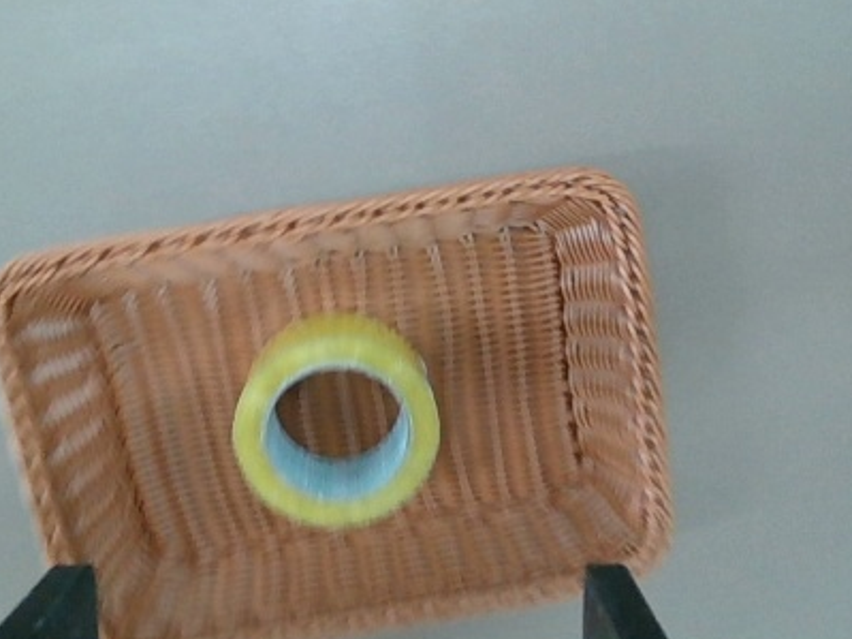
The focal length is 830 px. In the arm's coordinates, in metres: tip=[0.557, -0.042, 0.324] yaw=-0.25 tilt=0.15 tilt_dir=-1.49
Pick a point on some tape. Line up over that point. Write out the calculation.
Tape: at (306, 486)
Where the gripper would land: (348, 253)
Error right in the image ≈ -0.028 m
Error up in the image ≈ -0.124 m
Image right, in the arm's axes = (cos(yaw), sin(yaw)) = (cos(-0.25), sin(-0.25)) = (0.969, -0.247)
Image up, in the arm's axes = (-sin(yaw), cos(yaw)) = (0.247, 0.969)
Move = error right · image right + error up · image up = -0.028 · (0.969, -0.247) + (-0.124) · (0.247, 0.969) = (-0.058, -0.113) m
New position = tip + move = (0.557, -0.042) + (-0.058, -0.113) = (0.499, -0.155) m
Length of the move = √((-0.058)² + (-0.113)²) = 0.127 m
Already lined up (within 0.02 m)? 0.127 ≥ 0.02, so no
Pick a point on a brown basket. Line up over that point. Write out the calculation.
Brown basket: at (124, 340)
Where the gripper would land: (348, 253)
Error right in the image ≈ -0.131 m
Error up in the image ≈ -0.047 m
Image right, in the arm's axes = (cos(yaw), sin(yaw)) = (cos(-0.25), sin(-0.25)) = (0.969, -0.247)
Image up, in the arm's axes = (-sin(yaw), cos(yaw)) = (0.247, 0.969)
Move = error right · image right + error up · image up = -0.131 · (0.969, -0.247) + (-0.047) · (0.247, 0.969) = (-0.139, -0.013) m
New position = tip + move = (0.557, -0.042) + (-0.139, -0.013) = (0.418, -0.055) m
Length of the move = √((-0.139)² + (-0.013)²) = 0.140 m
Already lined up (within 0.02 m)? 0.140 ≥ 0.02, so no
